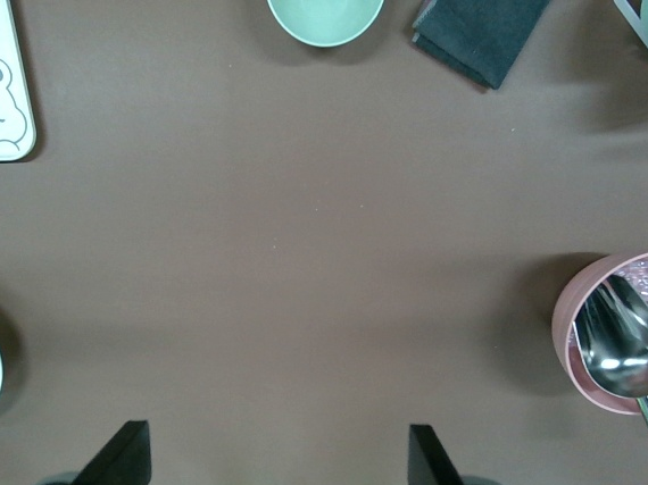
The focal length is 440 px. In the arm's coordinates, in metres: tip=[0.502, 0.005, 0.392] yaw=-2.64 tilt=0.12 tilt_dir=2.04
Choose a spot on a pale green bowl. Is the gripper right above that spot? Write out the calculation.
Pale green bowl: at (323, 23)
Going straight down, the gripper lands at: (301, 247)
Gap right in the image ≈ 0.029 m
Gap up in the image ≈ 0.248 m
Image right, in the arm's axes = (cos(yaw), sin(yaw)) = (cos(-2.64), sin(-2.64)) = (-0.877, -0.481)
Image up, in the arm's axes = (-sin(yaw), cos(yaw)) = (0.481, -0.877)
Move = gap right × image right + gap up × image up = 0.029 × (-0.877, -0.481) + 0.248 × (0.481, -0.877) = (0.094, -0.231) m
Goal = tip + move = (0.502, 0.005) + (0.094, -0.231) = (0.596, -0.226) m
Distance to move = √(0.094² + (-0.231)²) = 0.249 m
Lined up (within 0.02 m)? 0.249 ≥ 0.02, so no
